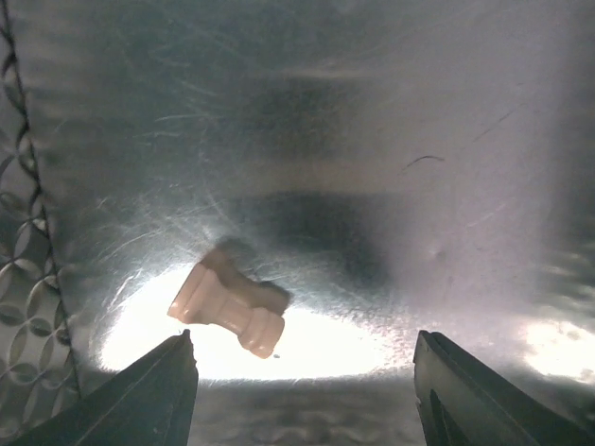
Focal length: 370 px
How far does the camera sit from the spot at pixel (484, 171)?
10 cm
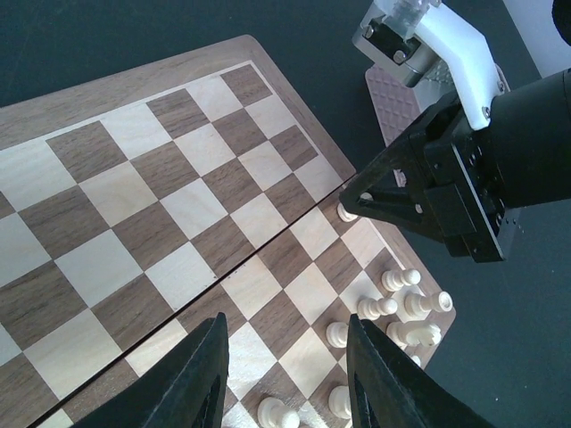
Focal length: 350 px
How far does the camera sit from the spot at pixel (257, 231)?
23 cm
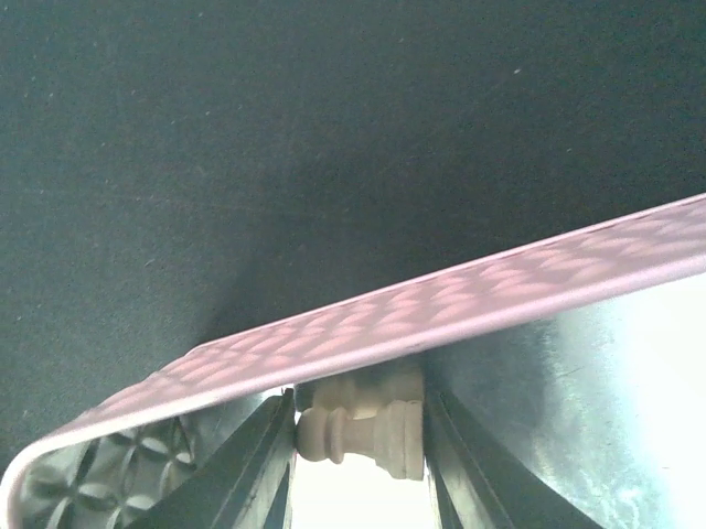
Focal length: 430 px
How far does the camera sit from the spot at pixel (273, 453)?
7 cm
